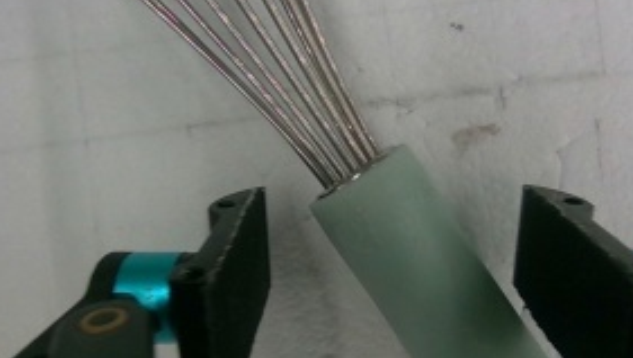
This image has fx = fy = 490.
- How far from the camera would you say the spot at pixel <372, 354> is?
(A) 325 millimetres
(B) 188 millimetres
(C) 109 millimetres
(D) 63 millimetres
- C
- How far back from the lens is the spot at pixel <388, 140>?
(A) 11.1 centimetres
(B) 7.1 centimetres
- A
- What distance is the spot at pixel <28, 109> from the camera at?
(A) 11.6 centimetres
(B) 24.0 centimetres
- A
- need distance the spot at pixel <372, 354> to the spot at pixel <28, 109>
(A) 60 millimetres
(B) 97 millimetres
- B
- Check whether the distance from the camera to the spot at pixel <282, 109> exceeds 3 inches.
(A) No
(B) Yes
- B
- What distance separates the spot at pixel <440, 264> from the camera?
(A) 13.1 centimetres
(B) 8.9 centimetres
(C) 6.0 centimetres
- B
